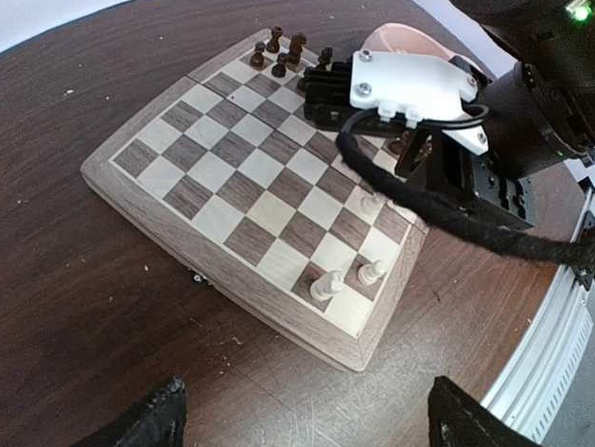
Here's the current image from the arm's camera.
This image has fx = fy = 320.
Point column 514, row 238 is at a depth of 84 millimeters.
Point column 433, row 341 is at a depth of 270 millimeters.
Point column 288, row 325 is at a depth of 222 millimeters.
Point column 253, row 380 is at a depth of 221 millimeters.
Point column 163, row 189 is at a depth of 239 millimeters.
